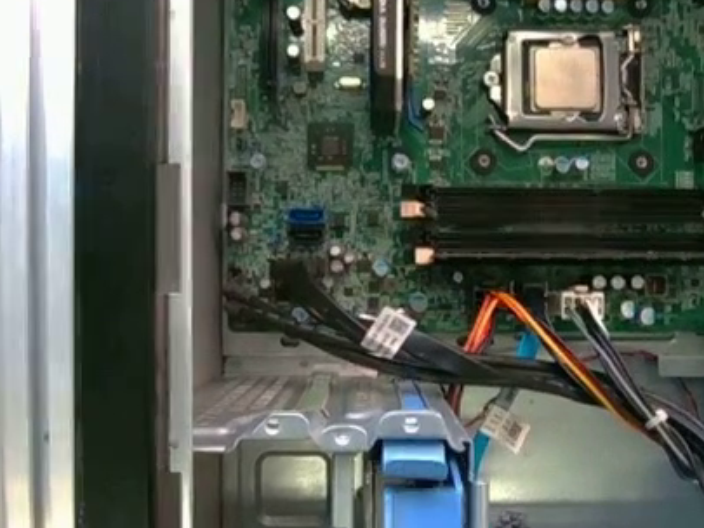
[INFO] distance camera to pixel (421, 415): 0.180 m
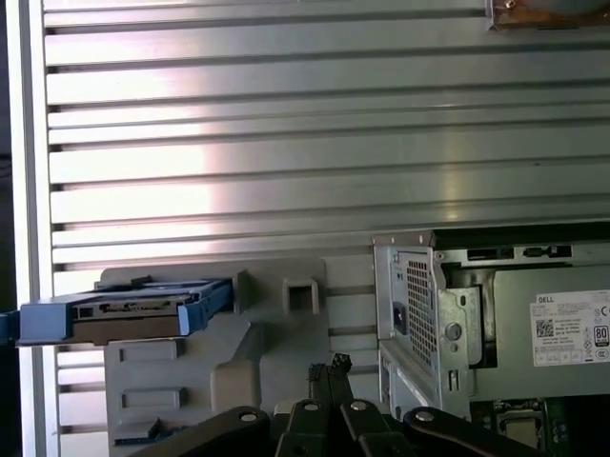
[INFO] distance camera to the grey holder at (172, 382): 0.359 m
